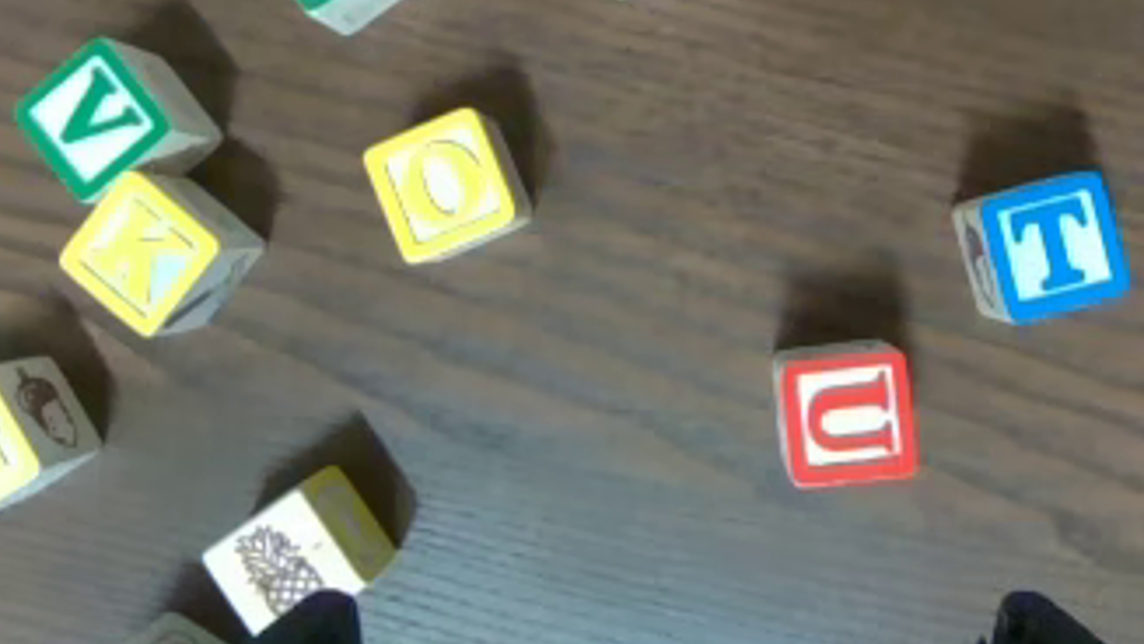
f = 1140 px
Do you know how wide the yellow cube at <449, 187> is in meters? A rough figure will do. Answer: 0.03 m
